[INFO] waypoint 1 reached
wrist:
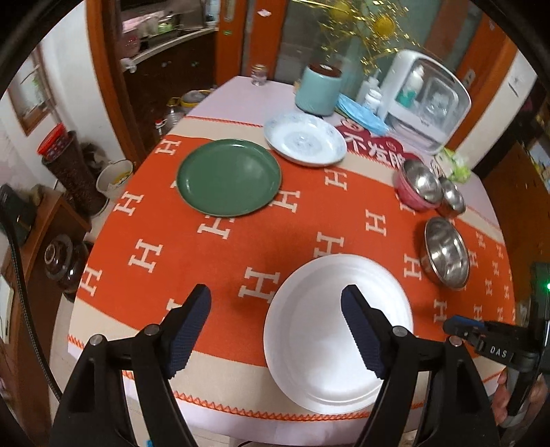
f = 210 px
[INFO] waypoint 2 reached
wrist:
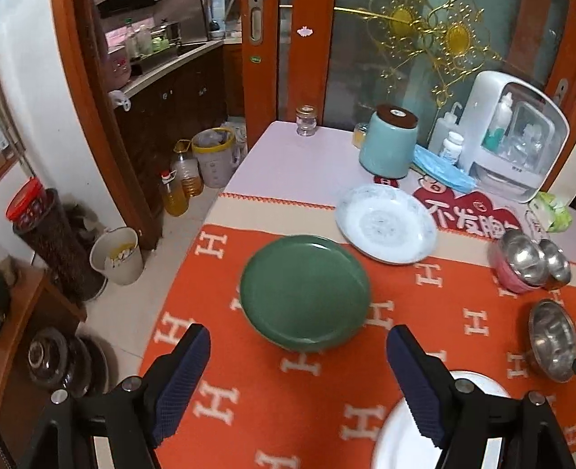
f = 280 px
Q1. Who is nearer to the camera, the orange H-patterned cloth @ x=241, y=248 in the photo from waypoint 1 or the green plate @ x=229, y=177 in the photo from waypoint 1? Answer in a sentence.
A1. Looking at the orange H-patterned cloth @ x=241, y=248 in the photo from waypoint 1 and the green plate @ x=229, y=177 in the photo from waypoint 1, the camera sits closer to the orange H-patterned cloth.

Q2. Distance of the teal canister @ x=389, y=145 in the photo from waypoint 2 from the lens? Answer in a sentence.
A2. The teal canister @ x=389, y=145 in the photo from waypoint 2 lies at roughly 49 centimeters from the camera.

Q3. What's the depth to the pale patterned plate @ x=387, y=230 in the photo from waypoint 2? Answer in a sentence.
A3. The distance from the camera to the pale patterned plate @ x=387, y=230 in the photo from waypoint 2 is 44 centimeters.

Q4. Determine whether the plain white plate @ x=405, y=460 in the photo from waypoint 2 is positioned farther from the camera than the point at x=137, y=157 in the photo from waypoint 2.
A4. no

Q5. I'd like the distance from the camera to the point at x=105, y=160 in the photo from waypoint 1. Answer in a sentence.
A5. The point at x=105, y=160 in the photo from waypoint 1 lies at roughly 99 centimeters from the camera.

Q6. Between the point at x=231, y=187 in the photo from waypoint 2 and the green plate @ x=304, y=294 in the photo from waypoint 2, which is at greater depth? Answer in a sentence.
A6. Of the pair the point at x=231, y=187 in the photo from waypoint 2 and the green plate @ x=304, y=294 in the photo from waypoint 2, the one farther out is the point at x=231, y=187 in the photo from waypoint 2.

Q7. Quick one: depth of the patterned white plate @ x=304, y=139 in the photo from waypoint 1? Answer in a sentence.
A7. The distance from the camera to the patterned white plate @ x=304, y=139 in the photo from waypoint 1 comes out to 42 centimeters.

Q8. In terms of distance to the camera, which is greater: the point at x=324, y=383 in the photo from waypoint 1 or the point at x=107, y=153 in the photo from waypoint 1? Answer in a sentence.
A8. Of the point at x=324, y=383 in the photo from waypoint 1 and the point at x=107, y=153 in the photo from waypoint 1, the camera is farther from the point at x=107, y=153 in the photo from waypoint 1.

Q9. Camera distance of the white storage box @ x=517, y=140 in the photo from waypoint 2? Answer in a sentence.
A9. From the lens, the white storage box @ x=517, y=140 in the photo from waypoint 2 is about 46 centimeters away.

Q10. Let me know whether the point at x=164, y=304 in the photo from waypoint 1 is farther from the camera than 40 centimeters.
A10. no

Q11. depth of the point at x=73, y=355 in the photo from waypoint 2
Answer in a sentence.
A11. Looking through the camera, the point at x=73, y=355 in the photo from waypoint 2 is about 72 centimeters away.

